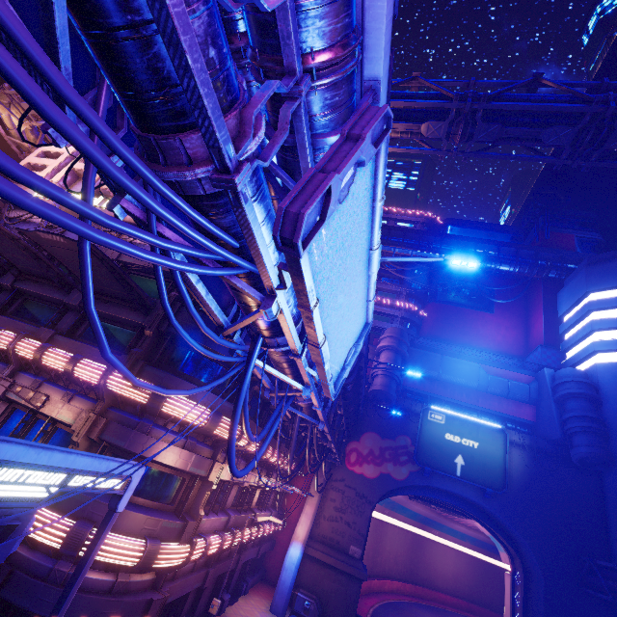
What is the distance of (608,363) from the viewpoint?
29.8m

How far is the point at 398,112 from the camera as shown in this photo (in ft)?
49.6

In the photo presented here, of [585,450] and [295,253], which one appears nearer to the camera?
[295,253]

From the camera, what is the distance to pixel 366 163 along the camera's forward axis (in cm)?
476

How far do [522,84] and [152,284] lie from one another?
19.4 metres

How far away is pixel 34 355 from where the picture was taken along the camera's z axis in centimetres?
1284

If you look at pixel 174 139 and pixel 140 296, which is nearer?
pixel 174 139

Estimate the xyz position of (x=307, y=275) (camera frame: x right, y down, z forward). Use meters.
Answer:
(-0.02, -0.47, 4.37)

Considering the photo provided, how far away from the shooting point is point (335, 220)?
16.3 ft

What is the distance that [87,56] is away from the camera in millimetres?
4051

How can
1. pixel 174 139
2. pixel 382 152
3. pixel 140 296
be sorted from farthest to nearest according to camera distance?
pixel 140 296, pixel 382 152, pixel 174 139

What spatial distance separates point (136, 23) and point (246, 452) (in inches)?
687

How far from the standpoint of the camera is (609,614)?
72.6 feet

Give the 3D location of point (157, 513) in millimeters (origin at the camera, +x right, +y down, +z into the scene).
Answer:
(-5674, 7704, 11602)

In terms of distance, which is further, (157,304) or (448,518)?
(448,518)

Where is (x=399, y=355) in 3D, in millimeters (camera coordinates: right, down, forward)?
(9358, 4803, 31688)

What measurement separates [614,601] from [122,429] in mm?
31403

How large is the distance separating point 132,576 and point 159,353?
8002 millimetres

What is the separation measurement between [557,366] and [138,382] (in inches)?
1781

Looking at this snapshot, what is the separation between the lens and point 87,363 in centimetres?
1236

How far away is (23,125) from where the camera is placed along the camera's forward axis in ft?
78.1

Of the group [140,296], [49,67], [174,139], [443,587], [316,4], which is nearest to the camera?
[49,67]

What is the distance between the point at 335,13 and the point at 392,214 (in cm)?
6007
